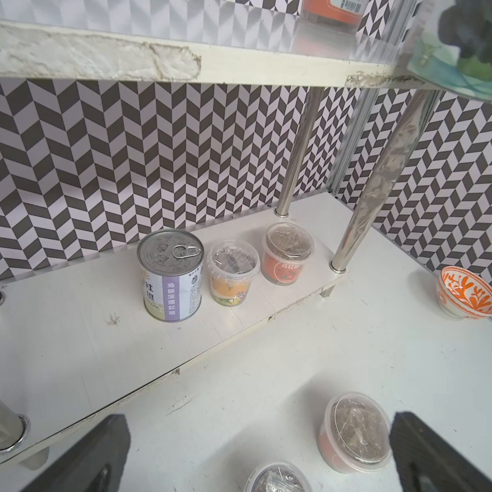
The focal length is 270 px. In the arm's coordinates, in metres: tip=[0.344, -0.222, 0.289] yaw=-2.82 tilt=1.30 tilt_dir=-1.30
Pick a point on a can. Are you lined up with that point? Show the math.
Can: at (169, 272)
Spot straight below the gripper: below the image
Error right in the image ≈ -0.062 m
Error up in the image ≈ 0.177 m
Image right, in the arm's axes = (cos(yaw), sin(yaw)) = (cos(-2.82), sin(-2.82)) = (-0.949, -0.316)
Image up, in the arm's axes = (-sin(yaw), cos(yaw)) = (0.316, -0.949)
Move = error right × image right + error up × image up = -0.062 × (-0.949, -0.316) + 0.177 × (0.316, -0.949) = (0.115, -0.148) m
Goal = tip + move = (0.344, -0.222) + (0.115, -0.148) = (0.459, -0.370) m
Length of the move = √(0.115² + (-0.148)²) = 0.187 m
Lined up (within 0.02 m)? 0.187 ≥ 0.02, so no
